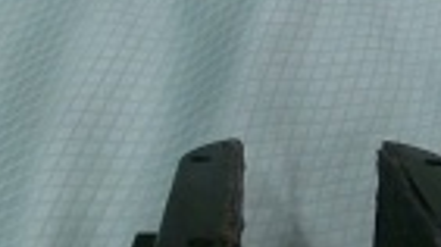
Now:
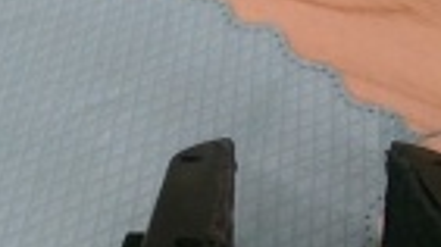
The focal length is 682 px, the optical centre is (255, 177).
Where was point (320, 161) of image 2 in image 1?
out of view
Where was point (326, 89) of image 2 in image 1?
out of view
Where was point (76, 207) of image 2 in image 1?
out of view
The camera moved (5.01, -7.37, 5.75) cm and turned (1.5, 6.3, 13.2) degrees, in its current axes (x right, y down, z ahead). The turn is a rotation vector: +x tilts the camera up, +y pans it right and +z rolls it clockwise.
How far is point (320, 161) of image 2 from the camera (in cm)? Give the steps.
Match in image 1: out of view, so can't triangulate
Estimated depth: about 12.2 cm
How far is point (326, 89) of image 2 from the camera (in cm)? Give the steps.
Match in image 1: out of view, so can't triangulate
Estimated depth: about 13.0 cm
